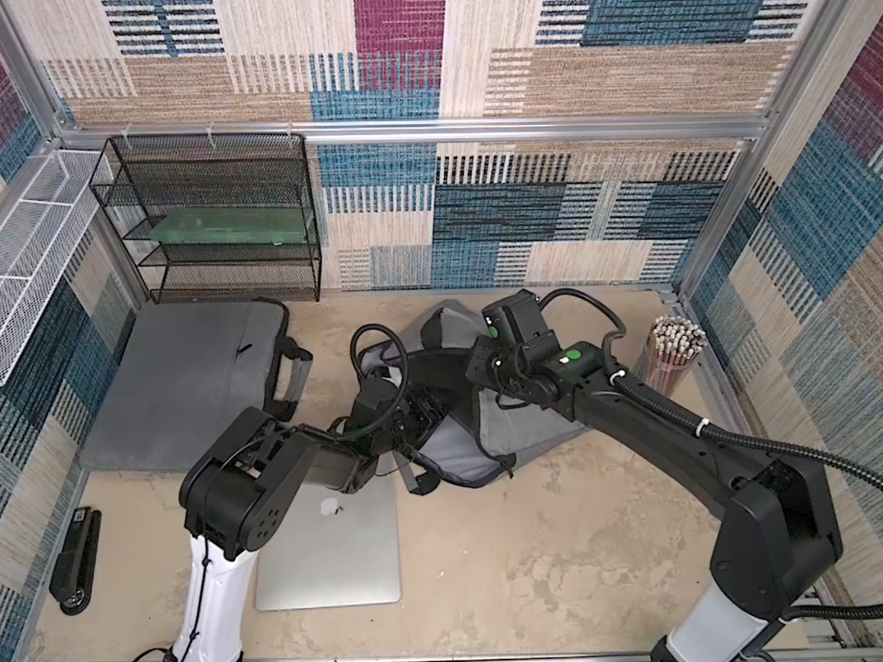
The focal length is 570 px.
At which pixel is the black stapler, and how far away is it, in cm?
(71, 582), 80.3 cm
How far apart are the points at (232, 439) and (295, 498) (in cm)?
9.1
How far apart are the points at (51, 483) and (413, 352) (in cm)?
63.5
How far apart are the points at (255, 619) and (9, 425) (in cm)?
46.2
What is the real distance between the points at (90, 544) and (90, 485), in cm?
11.1
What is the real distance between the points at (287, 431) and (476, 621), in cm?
43.2
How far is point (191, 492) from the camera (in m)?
0.562
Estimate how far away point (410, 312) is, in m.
1.194
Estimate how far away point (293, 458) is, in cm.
57.5
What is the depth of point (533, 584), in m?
0.853
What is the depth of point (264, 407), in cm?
102.4
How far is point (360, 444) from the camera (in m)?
0.828
